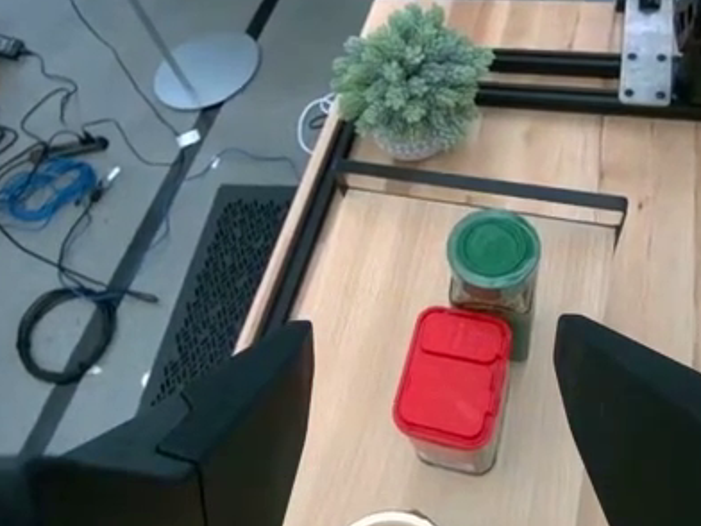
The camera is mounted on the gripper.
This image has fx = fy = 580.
Moving the green-lidded jar at (494, 260) which way, left or right, would make it more off-centre in the picture?
A) left B) right
Answer: B
If a curtain were drawn across the photo starting from the left edge, would the green-lidded jar at (494, 260) be hidden before the centre is?
A) no B) yes
Answer: A
